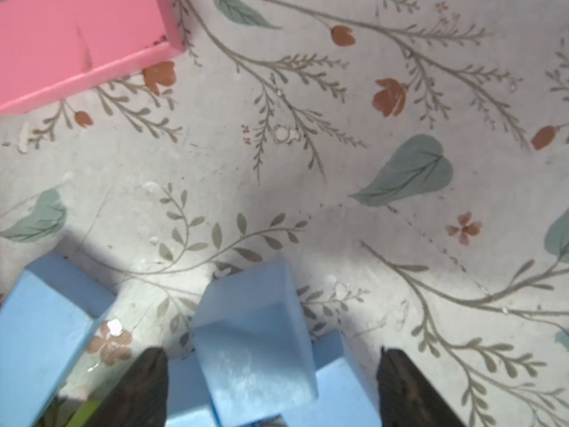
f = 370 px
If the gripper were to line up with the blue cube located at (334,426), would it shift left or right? I'd say right.
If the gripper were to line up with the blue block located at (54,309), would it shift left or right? I'd say left.
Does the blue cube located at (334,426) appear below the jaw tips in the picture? Yes.
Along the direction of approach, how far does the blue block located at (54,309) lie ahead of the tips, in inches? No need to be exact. 1 in ahead.
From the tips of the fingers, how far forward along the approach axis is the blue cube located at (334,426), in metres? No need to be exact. Still 0.01 m.
